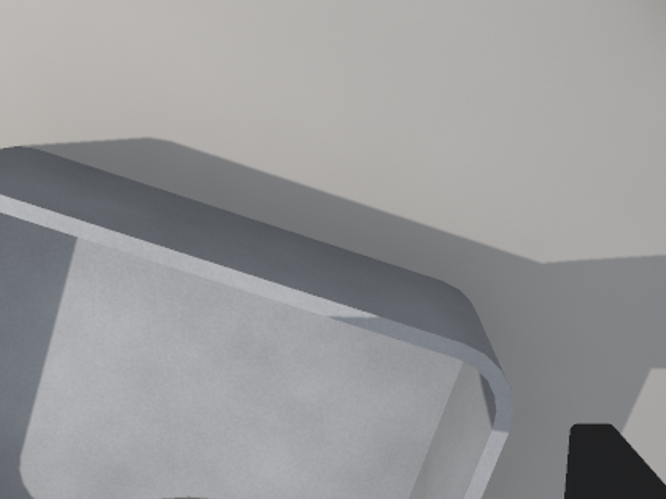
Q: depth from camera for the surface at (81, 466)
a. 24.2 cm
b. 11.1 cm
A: a.
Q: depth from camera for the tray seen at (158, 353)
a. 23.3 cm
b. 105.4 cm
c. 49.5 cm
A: a.
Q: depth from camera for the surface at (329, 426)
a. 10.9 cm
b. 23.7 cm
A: b.
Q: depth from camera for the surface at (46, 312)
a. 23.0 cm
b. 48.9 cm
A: a.
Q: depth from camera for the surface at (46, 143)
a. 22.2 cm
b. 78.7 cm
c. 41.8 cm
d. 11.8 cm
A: a.
